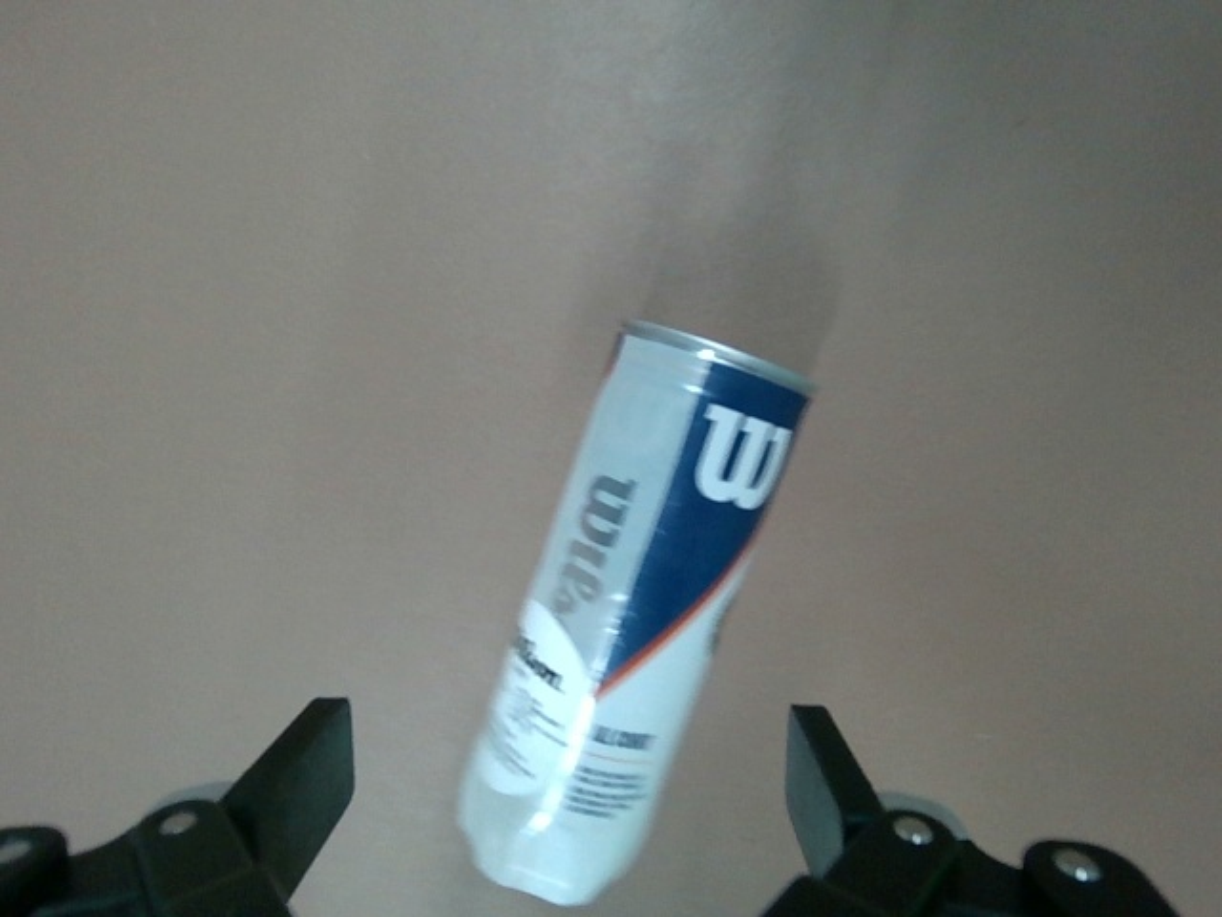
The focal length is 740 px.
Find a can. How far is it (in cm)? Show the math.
Location: (694, 421)
Opposite edges: (531, 584), (712, 651)
Span in pixels = √((712 - 531)² + (651 - 584)²) = 193 px
Physical span ≈ 6.9 cm
Depth = focal length · physical span / span in pixels = 740 · 6.9 / 193 = 26.5 cm
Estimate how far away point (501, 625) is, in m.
0.33
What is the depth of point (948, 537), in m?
0.32
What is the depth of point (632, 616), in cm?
24.9
